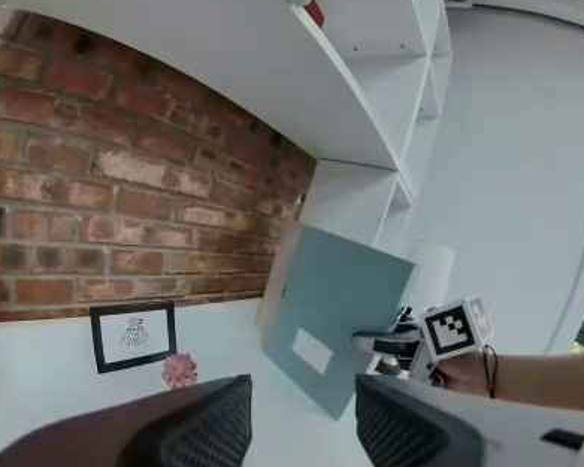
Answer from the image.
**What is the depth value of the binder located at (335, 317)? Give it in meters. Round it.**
roughly 0.38 m

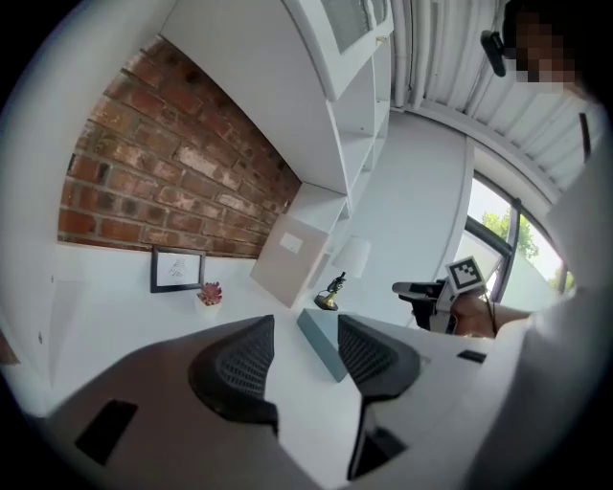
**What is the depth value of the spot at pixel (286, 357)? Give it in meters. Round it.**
roughly 0.30 m

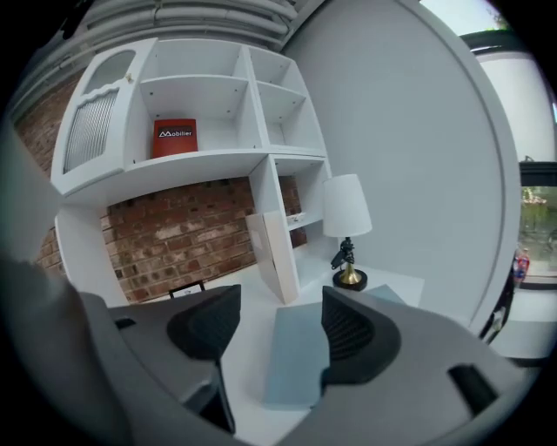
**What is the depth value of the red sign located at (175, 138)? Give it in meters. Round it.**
roughly 0.37 m

